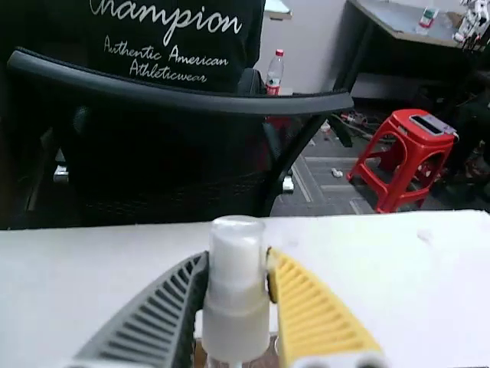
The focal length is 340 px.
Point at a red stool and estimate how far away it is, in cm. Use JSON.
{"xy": [423, 136], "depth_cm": 153.4}
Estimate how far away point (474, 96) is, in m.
1.798
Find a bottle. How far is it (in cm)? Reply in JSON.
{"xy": [276, 67], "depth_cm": 141.0}
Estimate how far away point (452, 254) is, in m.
0.584
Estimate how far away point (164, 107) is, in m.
0.425
